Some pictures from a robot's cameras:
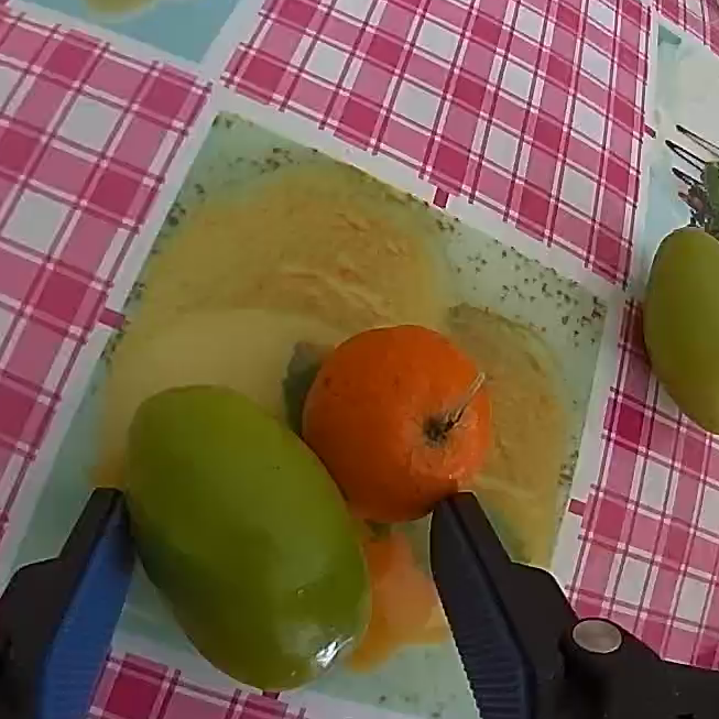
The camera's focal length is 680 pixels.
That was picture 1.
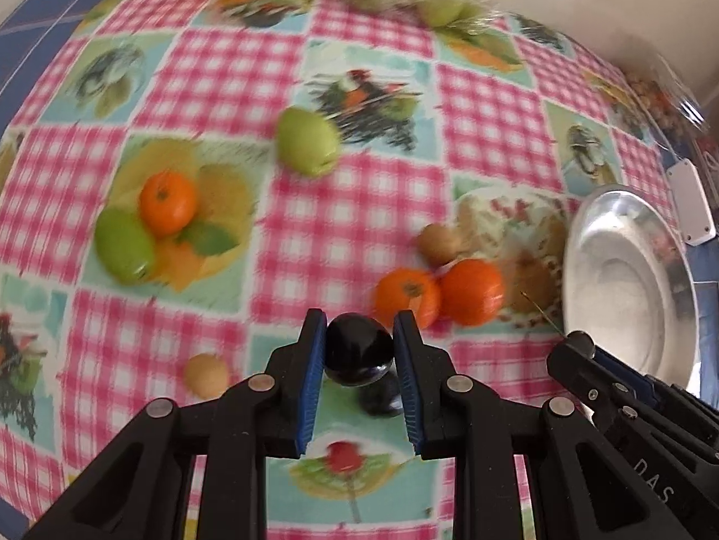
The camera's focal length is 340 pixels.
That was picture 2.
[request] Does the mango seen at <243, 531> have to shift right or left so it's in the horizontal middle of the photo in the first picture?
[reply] right
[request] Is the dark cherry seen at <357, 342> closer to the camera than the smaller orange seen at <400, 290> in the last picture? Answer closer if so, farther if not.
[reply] closer
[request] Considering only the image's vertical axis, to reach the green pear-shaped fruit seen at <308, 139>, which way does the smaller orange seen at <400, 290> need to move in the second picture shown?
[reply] up
